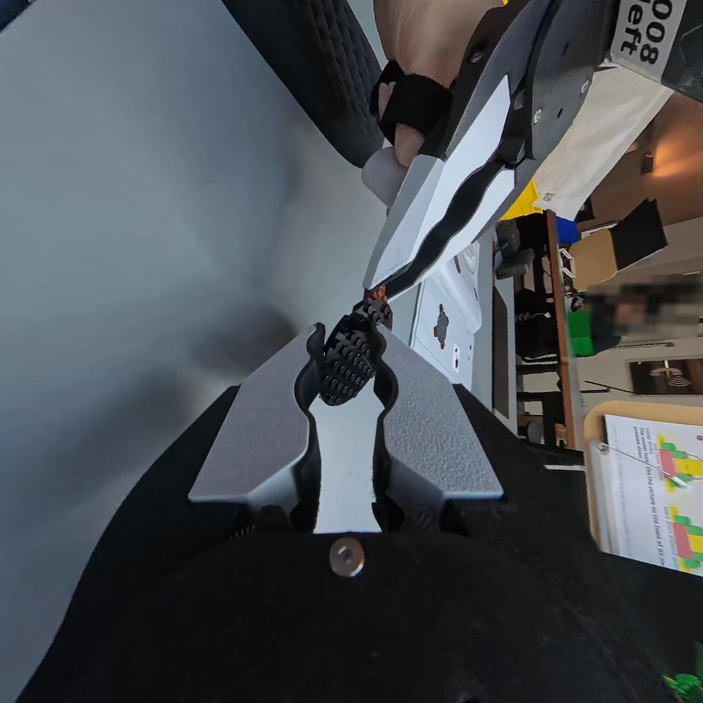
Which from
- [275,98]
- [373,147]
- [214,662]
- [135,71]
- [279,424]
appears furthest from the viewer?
[373,147]

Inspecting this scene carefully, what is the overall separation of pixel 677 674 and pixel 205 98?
54.7 cm

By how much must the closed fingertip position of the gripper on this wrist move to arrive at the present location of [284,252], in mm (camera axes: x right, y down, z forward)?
(-42, -52, 41)

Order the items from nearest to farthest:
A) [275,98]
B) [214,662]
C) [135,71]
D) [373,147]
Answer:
[214,662], [135,71], [275,98], [373,147]

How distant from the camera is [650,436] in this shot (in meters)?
0.396

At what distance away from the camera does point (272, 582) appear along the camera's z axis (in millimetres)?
47

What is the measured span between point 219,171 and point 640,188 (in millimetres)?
7189

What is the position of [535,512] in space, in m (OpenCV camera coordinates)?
(0.037, 0.033, 0.060)

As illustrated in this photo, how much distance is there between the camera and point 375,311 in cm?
15.4

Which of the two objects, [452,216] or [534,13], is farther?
[452,216]

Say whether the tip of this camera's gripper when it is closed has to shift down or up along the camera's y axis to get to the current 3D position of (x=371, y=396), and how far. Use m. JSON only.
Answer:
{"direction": "down", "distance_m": 0.051}

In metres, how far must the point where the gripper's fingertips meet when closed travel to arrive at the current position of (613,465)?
0.453

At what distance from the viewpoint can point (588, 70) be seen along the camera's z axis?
0.147 m

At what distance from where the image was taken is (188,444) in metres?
0.075

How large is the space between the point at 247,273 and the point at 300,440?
127 mm

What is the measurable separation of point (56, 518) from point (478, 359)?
48.5 cm

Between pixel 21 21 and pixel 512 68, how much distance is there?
188 millimetres

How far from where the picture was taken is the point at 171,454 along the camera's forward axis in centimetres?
7.3

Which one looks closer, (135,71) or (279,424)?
(279,424)

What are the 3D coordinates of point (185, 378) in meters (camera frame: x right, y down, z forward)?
(-0.079, 0.013, 0.140)

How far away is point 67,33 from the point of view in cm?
12.0

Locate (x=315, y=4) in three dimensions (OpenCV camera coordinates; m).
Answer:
(-0.026, -0.256, 0.217)

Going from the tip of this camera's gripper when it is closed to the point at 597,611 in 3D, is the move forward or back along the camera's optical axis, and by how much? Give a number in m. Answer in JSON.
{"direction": "back", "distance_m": 0.106}

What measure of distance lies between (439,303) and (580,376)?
465.6cm

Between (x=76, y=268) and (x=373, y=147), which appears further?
(x=373, y=147)

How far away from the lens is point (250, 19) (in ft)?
0.601

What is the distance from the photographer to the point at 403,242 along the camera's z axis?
142 millimetres
